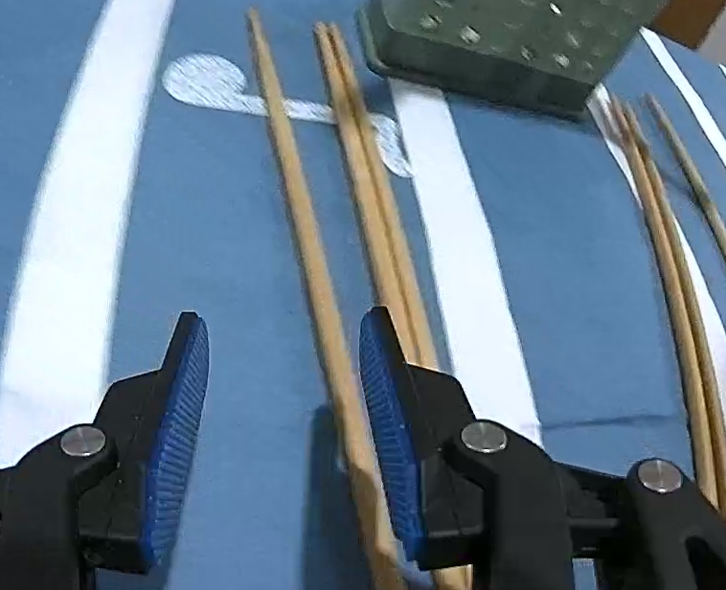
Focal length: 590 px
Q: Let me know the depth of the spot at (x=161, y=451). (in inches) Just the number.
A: 3.2
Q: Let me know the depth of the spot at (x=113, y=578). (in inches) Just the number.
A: 4.7
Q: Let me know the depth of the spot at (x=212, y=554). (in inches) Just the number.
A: 5.2
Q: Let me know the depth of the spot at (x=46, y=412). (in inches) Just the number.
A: 5.2
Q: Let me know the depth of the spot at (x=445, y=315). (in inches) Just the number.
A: 7.7
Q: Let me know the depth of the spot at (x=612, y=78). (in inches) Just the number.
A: 13.7
